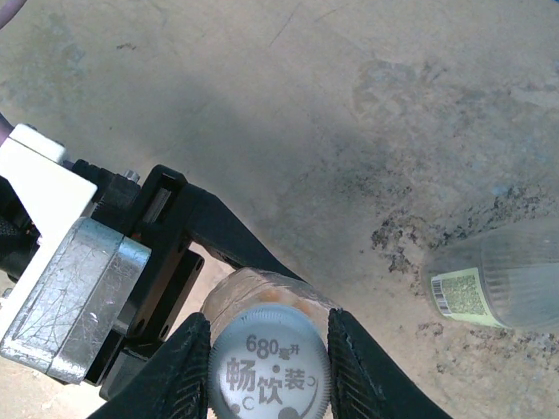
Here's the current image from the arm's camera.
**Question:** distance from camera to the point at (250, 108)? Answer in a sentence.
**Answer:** It's roughly 391 mm from the lens.

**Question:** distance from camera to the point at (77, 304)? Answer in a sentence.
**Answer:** It's roughly 103 mm from the lens.

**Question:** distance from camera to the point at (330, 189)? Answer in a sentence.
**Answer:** It's roughly 370 mm from the lens.

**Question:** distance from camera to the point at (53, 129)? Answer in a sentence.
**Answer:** It's roughly 390 mm from the lens.

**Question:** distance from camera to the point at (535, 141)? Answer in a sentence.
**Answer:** It's roughly 377 mm from the lens.

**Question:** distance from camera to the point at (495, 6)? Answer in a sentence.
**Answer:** It's roughly 412 mm from the lens.

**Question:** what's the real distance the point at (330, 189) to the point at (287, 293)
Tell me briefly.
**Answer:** Best guess: 261 mm.

